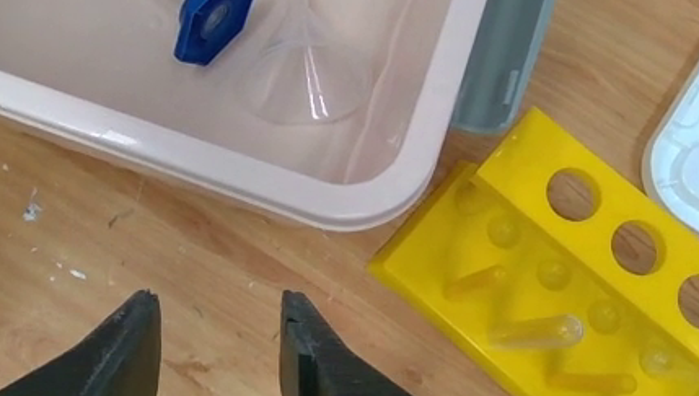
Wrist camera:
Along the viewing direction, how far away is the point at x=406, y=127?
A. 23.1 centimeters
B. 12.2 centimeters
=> A
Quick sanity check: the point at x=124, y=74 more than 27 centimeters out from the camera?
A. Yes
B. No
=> A
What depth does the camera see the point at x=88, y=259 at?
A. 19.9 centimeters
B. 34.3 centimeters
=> B
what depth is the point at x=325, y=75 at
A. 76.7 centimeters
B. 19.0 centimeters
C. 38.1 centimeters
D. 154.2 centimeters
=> C
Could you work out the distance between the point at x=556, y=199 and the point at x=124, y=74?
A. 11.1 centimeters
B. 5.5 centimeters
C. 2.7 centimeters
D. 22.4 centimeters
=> D
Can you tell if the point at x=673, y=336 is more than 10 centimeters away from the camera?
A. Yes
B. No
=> A
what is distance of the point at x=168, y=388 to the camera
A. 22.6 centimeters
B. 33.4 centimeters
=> B
